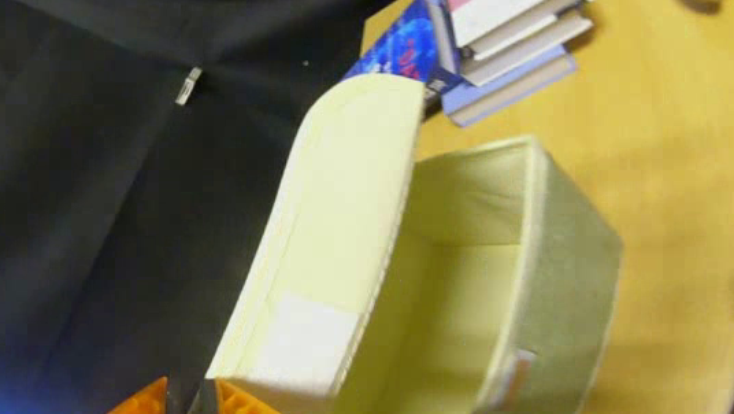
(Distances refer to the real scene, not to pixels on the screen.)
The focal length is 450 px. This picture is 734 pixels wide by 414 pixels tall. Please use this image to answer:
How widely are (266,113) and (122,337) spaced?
0.710 m

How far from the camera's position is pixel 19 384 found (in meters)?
0.653

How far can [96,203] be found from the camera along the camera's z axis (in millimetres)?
836

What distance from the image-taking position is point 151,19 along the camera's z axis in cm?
91.6

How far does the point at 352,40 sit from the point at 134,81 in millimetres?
543

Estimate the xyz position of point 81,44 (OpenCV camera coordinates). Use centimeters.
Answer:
(-68.8, -49.0, 90.2)

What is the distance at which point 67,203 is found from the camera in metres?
0.802

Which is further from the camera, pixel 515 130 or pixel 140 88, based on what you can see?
pixel 140 88

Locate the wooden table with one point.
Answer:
(689, 140)

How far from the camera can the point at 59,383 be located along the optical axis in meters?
0.706

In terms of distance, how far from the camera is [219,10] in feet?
2.991

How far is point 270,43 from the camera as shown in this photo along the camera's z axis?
976mm

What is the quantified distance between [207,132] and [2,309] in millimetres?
668

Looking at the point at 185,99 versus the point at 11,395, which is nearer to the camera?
the point at 11,395

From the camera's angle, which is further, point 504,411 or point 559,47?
point 559,47

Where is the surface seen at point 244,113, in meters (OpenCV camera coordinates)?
(-0.295, -0.269, 1.064)

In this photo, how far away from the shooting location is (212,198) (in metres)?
0.971

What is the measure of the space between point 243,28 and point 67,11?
18.89 inches
